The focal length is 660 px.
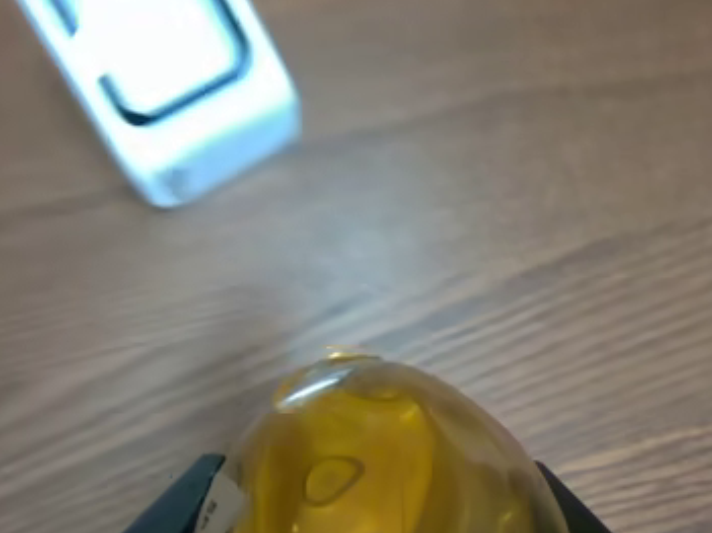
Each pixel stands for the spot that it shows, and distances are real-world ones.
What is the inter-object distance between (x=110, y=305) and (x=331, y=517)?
30.4 cm

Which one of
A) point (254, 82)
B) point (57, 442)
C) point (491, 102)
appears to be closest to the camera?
point (254, 82)

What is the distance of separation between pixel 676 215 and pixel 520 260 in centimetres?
10.5

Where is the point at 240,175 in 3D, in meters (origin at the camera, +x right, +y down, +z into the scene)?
(-0.065, -0.052, 0.375)

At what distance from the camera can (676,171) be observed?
1.319ft

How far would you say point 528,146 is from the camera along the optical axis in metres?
0.40

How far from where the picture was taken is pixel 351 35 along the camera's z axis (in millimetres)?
394

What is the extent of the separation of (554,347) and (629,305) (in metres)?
0.05

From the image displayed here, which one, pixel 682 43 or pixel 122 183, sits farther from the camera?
pixel 682 43

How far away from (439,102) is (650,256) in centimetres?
15.7

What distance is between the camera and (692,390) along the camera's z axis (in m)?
0.38

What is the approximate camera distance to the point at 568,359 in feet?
1.24

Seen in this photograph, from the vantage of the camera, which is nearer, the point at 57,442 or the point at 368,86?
the point at 57,442

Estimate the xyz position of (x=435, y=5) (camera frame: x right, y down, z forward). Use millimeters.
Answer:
(49, -161, 402)

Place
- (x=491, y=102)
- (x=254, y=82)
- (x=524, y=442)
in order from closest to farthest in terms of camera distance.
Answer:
(x=254, y=82)
(x=524, y=442)
(x=491, y=102)

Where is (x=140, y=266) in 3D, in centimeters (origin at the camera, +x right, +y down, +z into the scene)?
(-11.7, 0.0, 36.2)

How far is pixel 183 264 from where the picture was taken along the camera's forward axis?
0.36m

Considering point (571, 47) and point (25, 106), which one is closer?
point (25, 106)

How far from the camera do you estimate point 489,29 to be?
403 millimetres

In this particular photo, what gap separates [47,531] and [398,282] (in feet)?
0.73

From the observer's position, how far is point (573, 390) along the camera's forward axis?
0.38 meters

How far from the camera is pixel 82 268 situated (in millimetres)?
359

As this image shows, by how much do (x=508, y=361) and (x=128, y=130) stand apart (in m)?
0.23
